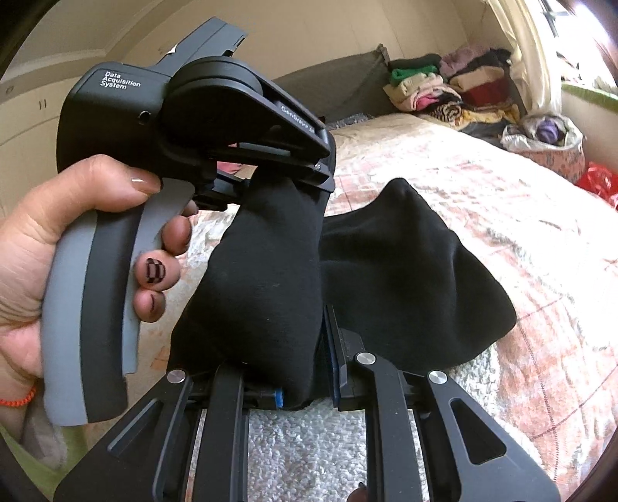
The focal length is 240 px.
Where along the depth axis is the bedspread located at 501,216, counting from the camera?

Around 0.195 metres

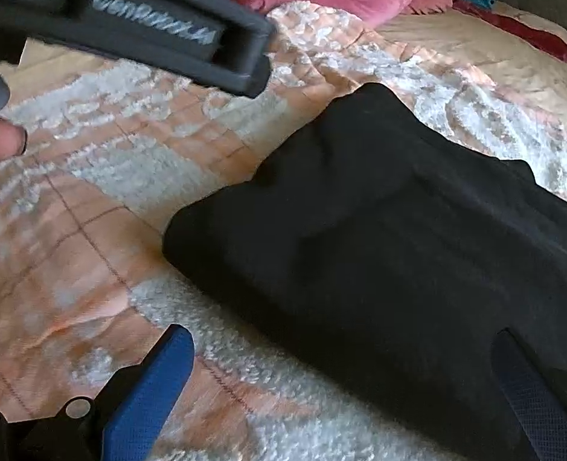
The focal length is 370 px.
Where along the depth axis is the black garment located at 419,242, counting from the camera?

Around 0.175 metres

